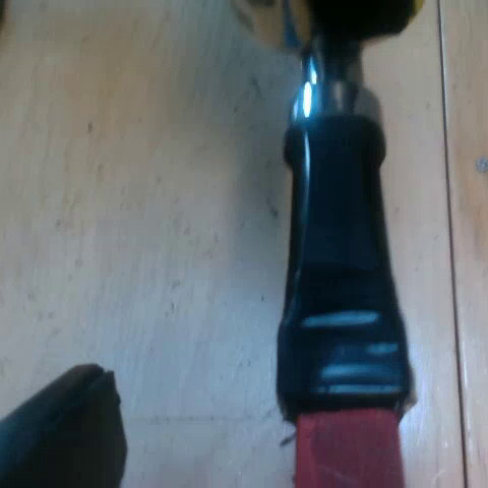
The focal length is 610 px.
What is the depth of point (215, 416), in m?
0.26
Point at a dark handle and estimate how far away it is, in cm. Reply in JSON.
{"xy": [341, 343], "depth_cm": 12.1}
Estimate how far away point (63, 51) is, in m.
0.33
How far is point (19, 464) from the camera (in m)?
0.08
